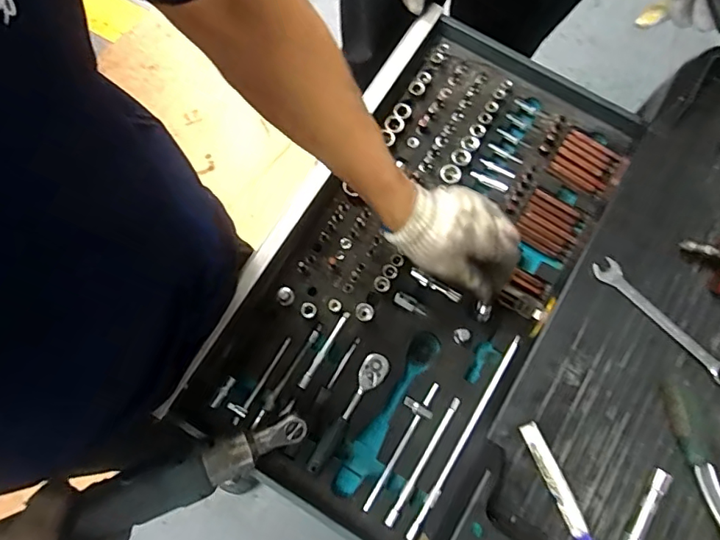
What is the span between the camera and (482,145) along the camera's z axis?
65.6cm

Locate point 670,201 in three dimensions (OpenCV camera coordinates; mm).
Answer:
(331, -73, 548)

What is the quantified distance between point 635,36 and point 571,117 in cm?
123.2

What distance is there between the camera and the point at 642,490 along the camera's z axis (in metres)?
0.47

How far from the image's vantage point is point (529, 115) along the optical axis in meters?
0.68

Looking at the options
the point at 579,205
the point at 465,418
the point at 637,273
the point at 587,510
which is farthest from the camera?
the point at 579,205

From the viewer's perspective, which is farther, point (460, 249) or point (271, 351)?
point (271, 351)

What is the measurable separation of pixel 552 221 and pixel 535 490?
32.6 centimetres

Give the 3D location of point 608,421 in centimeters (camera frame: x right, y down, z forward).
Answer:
(23.7, 14.5, 49.2)

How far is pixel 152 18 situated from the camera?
1.66 metres

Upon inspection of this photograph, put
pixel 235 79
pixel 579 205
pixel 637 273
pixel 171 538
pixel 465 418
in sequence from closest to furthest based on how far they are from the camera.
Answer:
1. pixel 235 79
2. pixel 637 273
3. pixel 465 418
4. pixel 579 205
5. pixel 171 538

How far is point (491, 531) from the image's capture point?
44.0 centimetres

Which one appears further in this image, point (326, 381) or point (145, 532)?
point (145, 532)

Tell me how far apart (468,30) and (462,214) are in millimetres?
332

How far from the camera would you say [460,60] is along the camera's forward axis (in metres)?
0.69

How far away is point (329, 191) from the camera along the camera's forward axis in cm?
64.4

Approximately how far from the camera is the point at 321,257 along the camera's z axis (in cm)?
62.5

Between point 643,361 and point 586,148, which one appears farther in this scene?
point 586,148

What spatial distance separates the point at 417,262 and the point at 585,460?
0.24 metres

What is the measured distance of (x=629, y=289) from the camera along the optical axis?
524 millimetres

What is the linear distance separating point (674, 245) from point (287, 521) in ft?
3.95

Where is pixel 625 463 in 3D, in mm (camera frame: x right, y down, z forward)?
(249, 182, 485)

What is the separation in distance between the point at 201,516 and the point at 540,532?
1.16m
